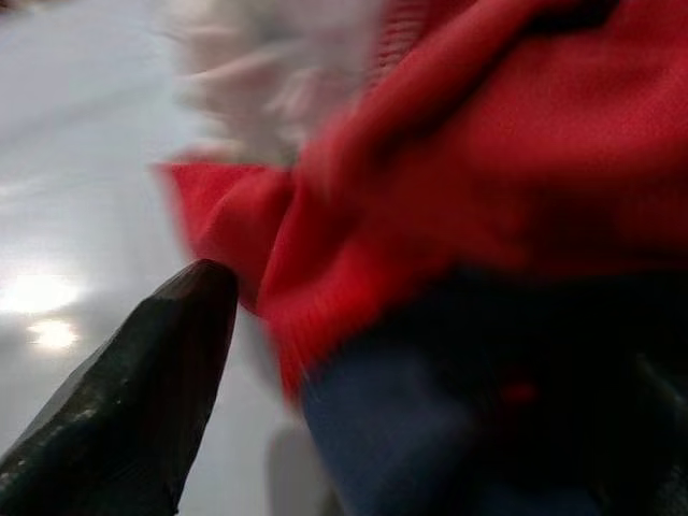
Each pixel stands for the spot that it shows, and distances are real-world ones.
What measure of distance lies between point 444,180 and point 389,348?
3.2 cm

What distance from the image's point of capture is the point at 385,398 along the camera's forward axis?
0.075 meters

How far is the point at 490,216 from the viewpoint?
61mm

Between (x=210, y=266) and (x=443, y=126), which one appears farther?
(x=210, y=266)

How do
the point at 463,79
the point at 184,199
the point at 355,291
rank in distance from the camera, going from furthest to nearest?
1. the point at 184,199
2. the point at 355,291
3. the point at 463,79

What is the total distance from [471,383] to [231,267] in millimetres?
55

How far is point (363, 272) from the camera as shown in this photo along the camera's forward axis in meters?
0.078

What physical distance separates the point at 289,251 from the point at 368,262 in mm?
16

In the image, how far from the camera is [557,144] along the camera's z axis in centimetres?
5.5

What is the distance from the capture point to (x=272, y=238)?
88 millimetres

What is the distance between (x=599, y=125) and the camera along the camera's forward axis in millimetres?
54

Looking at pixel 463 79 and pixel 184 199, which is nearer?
pixel 463 79

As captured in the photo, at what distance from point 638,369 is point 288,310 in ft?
0.191

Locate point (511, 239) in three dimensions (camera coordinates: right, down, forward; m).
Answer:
(0.024, -0.002, 0.062)

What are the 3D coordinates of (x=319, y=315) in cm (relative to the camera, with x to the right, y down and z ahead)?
(-0.4, 1.1, 8.0)

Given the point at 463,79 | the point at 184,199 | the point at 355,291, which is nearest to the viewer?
the point at 463,79

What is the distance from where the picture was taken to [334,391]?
0.078 metres

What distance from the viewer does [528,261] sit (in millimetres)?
64

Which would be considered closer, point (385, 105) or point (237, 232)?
point (385, 105)

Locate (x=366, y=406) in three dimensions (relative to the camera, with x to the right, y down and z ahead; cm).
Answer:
(0.4, 2.6, 7.5)

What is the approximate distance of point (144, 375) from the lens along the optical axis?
61mm

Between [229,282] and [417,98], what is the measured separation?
5.5 cm

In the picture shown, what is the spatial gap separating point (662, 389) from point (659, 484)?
0.014 metres
